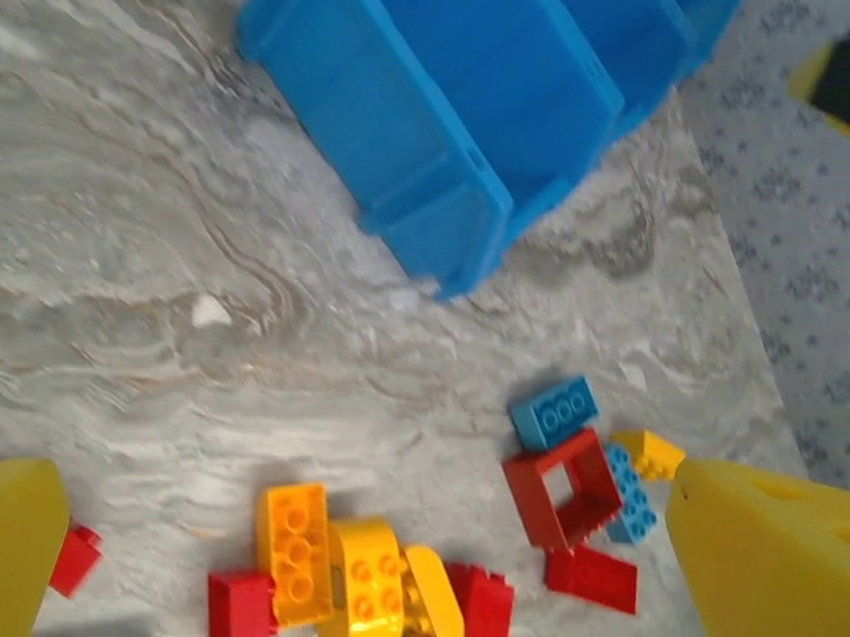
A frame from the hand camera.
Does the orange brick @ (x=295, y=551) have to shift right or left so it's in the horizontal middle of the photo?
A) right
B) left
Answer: A) right
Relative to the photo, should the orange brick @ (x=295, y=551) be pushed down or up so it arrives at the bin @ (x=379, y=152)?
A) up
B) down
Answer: A) up
